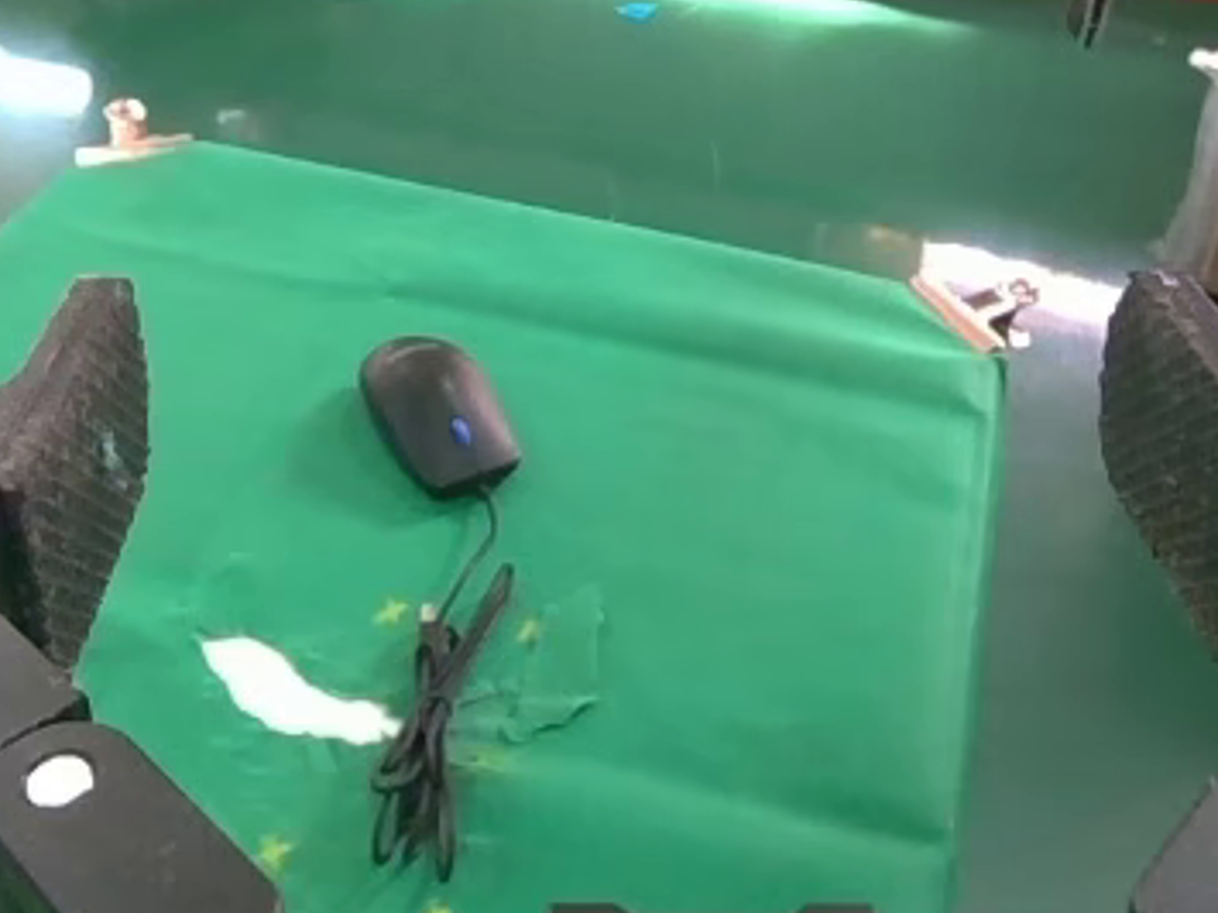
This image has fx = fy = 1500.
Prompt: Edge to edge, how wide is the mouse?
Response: 58 mm

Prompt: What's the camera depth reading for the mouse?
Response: 721 mm

